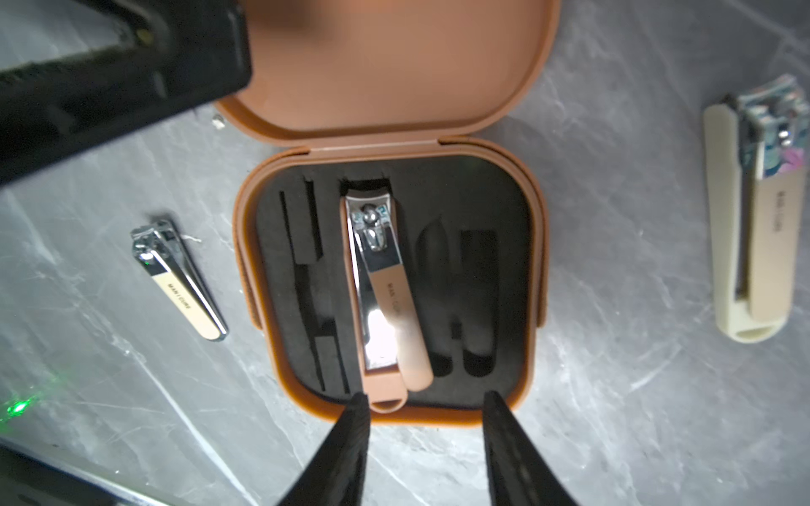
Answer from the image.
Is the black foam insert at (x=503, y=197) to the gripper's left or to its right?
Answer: right
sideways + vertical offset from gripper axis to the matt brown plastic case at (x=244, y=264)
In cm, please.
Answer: left by 7 centimetres, up by 3 centimetres
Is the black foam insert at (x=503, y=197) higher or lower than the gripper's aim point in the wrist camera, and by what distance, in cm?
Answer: up by 6 centimetres
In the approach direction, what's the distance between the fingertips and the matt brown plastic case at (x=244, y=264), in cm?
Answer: 4 centimetres
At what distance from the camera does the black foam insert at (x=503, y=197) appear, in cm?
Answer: 10 centimetres
